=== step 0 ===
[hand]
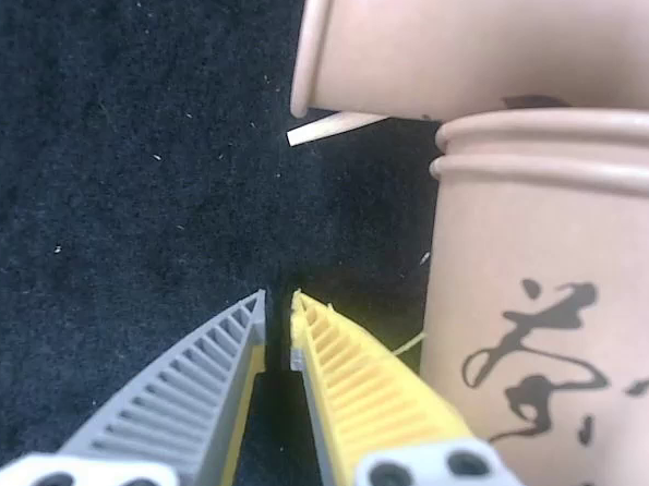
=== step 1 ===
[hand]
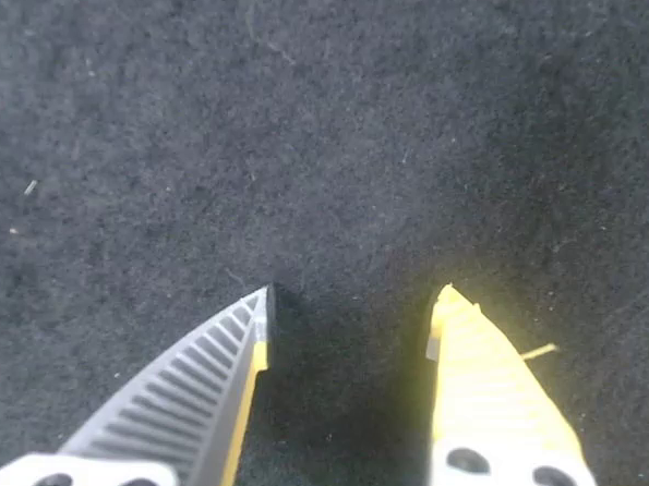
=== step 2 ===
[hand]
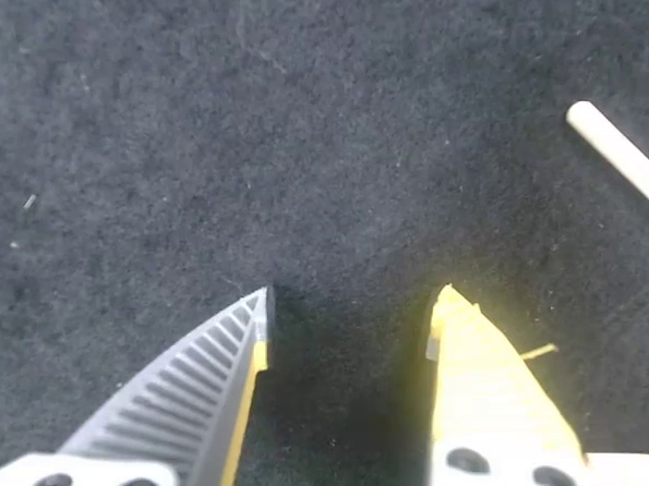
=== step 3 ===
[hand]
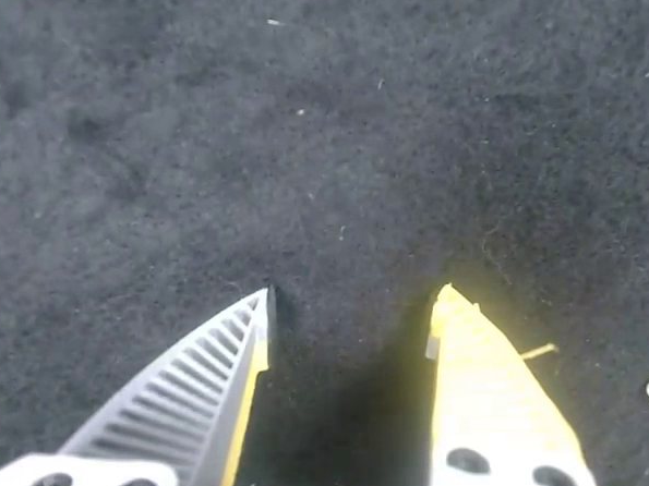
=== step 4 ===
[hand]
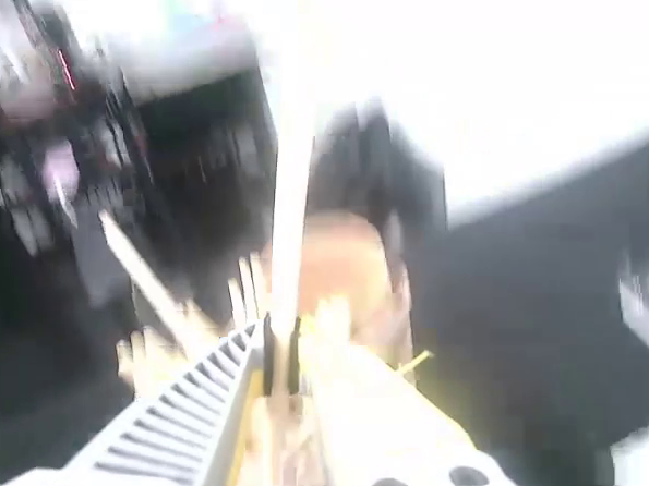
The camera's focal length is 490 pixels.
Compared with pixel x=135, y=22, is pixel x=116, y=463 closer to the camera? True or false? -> True
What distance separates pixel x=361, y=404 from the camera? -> 9.3 cm.
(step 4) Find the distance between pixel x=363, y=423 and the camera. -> Pixel x=363, y=423 sits about 8.8 cm away.
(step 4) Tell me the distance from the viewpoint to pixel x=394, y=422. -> Looks like 8.8 cm.
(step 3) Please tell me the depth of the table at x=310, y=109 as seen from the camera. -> That's 10.6 cm.
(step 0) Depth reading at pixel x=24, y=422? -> About 13.3 cm from the camera.
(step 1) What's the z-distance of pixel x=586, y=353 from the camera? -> Roughly 14.0 cm from the viewpoint.
